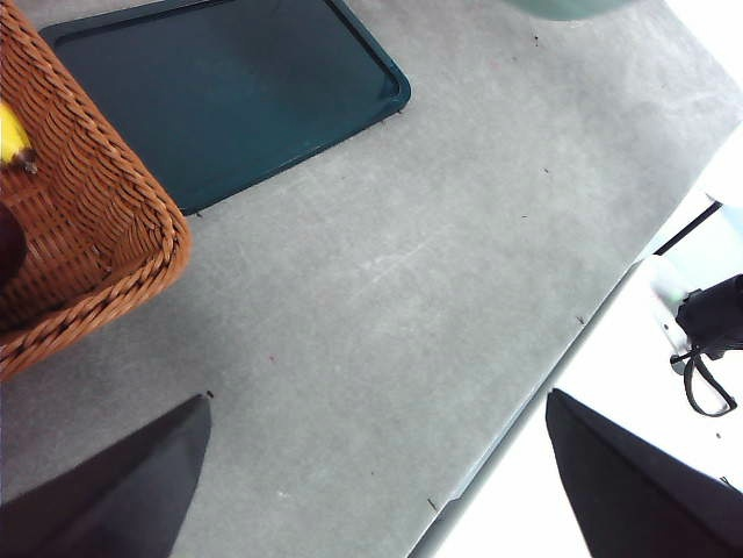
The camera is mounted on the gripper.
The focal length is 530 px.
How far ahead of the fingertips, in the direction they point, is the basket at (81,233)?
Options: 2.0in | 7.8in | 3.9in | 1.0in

7.8in

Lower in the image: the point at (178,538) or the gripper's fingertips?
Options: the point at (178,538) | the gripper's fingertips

the point at (178,538)

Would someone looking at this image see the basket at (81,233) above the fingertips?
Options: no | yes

yes

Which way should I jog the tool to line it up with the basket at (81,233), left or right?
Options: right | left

left

